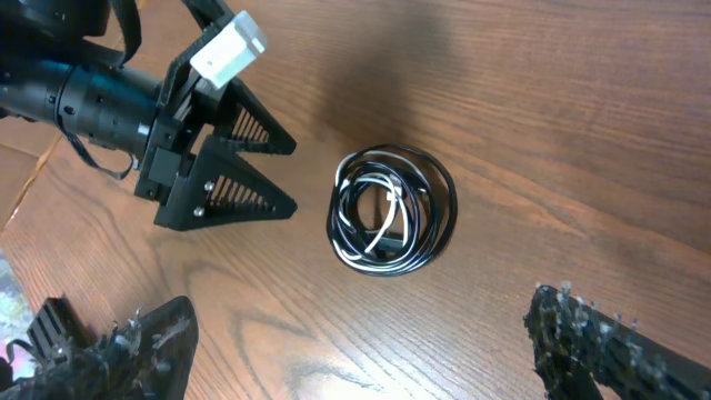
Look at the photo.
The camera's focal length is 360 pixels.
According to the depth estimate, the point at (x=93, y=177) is sixty-six centimetres from the camera.
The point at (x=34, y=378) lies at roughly six centimetres from the camera.
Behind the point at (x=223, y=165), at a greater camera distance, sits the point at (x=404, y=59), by nineteen centimetres.
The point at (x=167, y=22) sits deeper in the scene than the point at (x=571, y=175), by forty-four centimetres.
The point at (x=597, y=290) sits twenty-five centimetres from the camera.
